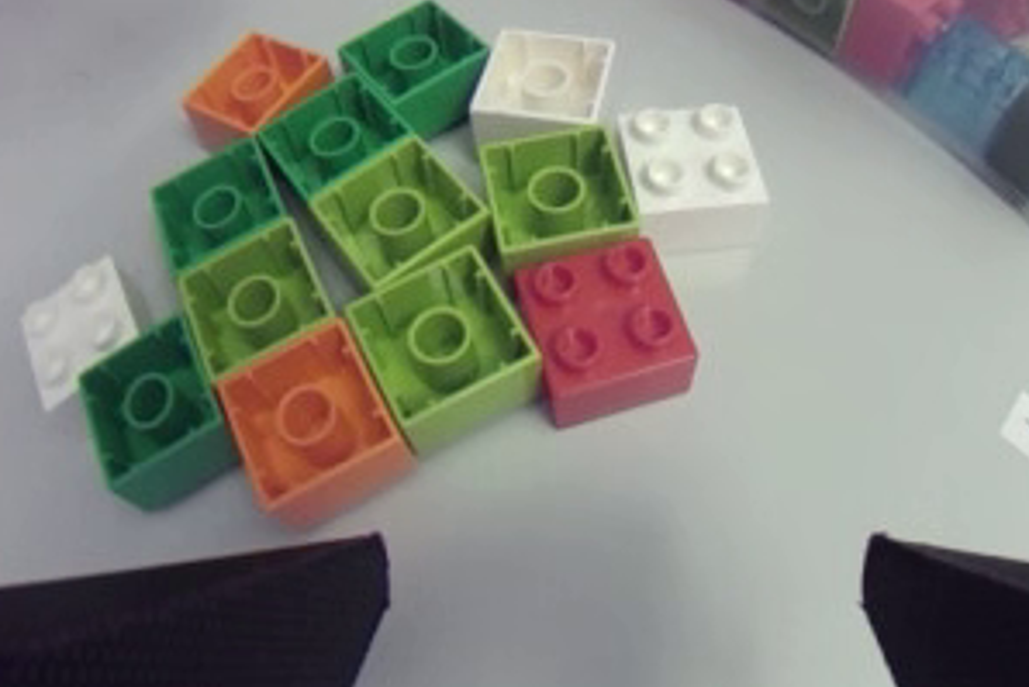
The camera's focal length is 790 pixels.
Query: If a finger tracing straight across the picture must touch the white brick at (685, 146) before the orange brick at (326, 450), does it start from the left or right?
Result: right
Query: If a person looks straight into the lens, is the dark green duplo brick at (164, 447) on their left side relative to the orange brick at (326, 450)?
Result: no
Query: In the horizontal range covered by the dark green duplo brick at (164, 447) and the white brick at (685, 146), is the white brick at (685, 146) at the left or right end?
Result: right
